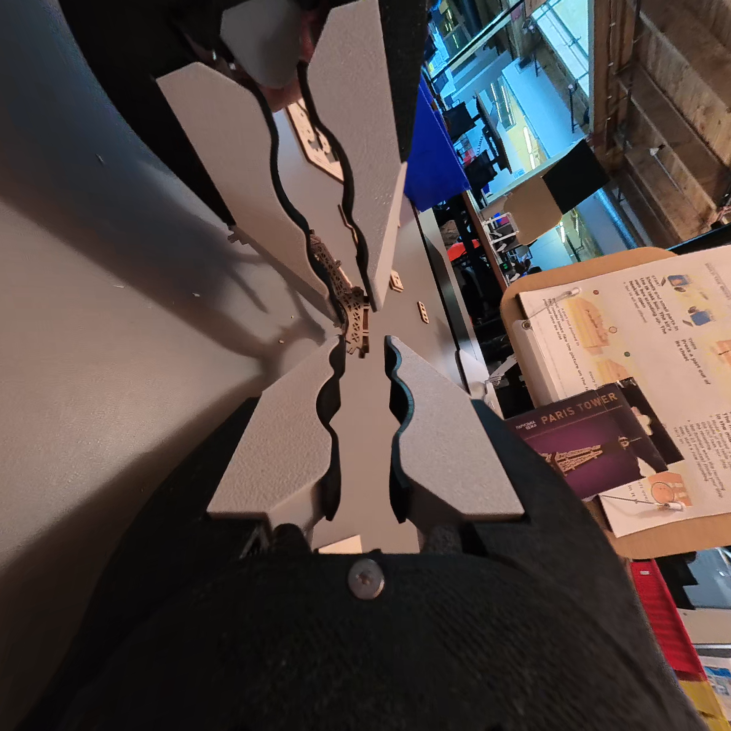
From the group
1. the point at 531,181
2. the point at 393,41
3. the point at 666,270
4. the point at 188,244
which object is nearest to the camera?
the point at 393,41

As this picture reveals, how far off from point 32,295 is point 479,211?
8.878ft

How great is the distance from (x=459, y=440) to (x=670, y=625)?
1825 millimetres

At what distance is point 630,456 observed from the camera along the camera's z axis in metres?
0.305

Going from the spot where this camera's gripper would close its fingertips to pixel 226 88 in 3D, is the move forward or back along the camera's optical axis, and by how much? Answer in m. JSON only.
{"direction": "back", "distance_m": 0.063}

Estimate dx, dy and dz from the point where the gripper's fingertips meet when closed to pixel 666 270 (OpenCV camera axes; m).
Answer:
(0.380, -0.105, 0.235)

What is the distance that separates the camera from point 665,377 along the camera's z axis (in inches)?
13.85

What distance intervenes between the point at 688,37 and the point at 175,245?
6290 mm

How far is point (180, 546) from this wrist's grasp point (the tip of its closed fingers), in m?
0.112

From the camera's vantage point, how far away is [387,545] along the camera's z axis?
189 mm

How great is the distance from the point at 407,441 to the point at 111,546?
93 millimetres

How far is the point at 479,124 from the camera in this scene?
4794 millimetres

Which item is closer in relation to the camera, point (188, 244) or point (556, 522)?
point (556, 522)

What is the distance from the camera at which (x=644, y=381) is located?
0.354 meters

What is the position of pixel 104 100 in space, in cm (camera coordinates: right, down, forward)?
(-11.9, -12.1, 13.9)

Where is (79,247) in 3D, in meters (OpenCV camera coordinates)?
(-0.104, -0.043, 0.111)

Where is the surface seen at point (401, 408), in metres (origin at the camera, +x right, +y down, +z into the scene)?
(0.012, 0.014, 0.103)

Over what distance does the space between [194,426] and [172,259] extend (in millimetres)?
77

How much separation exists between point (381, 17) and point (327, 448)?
119 mm

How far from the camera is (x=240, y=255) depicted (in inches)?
6.90

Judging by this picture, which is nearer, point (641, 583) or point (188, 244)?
point (188, 244)

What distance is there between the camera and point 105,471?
0.095 meters

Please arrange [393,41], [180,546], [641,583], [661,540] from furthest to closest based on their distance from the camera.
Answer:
[641,583] → [661,540] → [393,41] → [180,546]

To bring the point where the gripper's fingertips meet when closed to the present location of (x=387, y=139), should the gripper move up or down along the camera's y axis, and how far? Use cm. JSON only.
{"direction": "up", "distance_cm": 6.2}

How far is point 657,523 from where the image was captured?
31.3 centimetres

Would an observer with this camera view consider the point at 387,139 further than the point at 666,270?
No

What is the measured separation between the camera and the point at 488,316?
2211 mm
